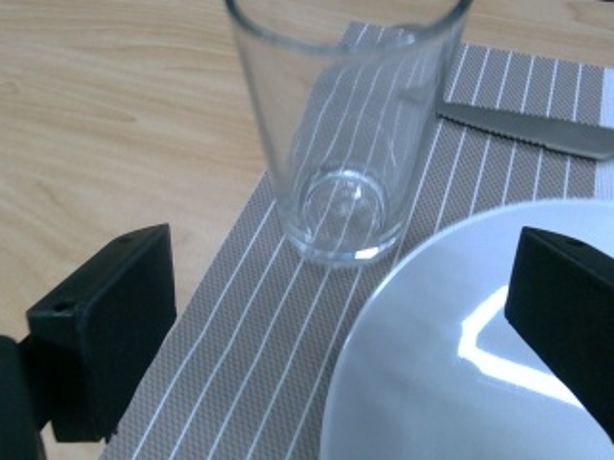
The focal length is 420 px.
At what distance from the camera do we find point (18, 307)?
0.607ft

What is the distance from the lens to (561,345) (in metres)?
0.082

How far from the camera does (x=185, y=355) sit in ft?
0.550

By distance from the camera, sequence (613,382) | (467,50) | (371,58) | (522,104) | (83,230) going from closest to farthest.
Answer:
(613,382), (371,58), (83,230), (522,104), (467,50)

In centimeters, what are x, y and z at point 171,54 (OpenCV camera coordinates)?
(-9.1, -11.8, 27.8)

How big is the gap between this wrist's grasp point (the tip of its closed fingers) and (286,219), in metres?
0.065

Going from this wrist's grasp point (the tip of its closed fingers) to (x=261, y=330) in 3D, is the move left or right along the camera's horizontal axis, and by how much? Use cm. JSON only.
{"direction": "left", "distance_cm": 2.5}

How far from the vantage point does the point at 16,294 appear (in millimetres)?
189

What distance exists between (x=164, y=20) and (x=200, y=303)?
0.753 ft

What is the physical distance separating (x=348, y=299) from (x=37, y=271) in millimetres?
147

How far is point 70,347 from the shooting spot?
0.205 feet

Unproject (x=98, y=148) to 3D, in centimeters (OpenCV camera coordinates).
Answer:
(-11.9, -4.7, 23.5)

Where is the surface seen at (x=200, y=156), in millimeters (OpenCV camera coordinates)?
(-58, -40, 226)

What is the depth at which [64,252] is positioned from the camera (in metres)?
0.199

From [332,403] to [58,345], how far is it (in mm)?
99

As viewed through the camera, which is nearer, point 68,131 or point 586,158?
point 586,158

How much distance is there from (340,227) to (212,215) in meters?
0.075

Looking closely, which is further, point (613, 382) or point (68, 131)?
point (68, 131)

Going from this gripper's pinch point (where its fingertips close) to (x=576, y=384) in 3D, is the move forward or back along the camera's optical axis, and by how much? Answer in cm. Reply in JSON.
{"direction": "back", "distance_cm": 3.4}

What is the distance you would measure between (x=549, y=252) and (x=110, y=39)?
1.035 feet

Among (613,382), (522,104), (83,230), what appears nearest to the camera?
(613,382)

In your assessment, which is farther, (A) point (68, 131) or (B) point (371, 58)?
(A) point (68, 131)

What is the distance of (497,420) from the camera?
0.147m

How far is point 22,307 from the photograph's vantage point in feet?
0.607

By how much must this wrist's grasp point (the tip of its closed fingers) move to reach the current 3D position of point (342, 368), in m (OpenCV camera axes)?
(0.006, 0.042, 0.033)

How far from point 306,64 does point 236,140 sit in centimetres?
13.1

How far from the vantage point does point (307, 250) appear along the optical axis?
0.179 meters
